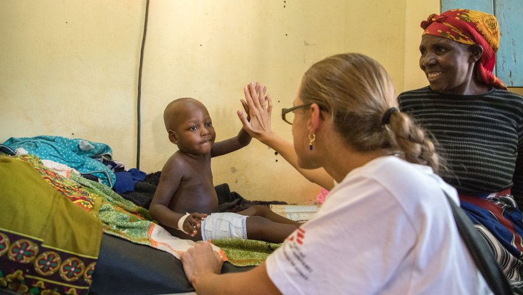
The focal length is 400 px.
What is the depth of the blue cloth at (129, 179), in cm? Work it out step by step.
Edge pixels: (114, 183), (145, 177)
Real size ≈ 17.9 cm
Size in the image = sqrt((145 - 114)^2 + (183 - 177)^2) = 32 px
Depth = focal length * real size / size in the image = 400 * 17.9 / 32 = 223.7 cm
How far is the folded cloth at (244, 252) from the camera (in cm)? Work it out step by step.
Edge pixels: (209, 241), (279, 246)
Real size ≈ 30.0 cm
Size in the image = sqrt((279 - 209)^2 + (246 - 241)^2) = 70 px
Depth = focal length * real size / size in the image = 400 * 30.0 / 70 = 171.4 cm
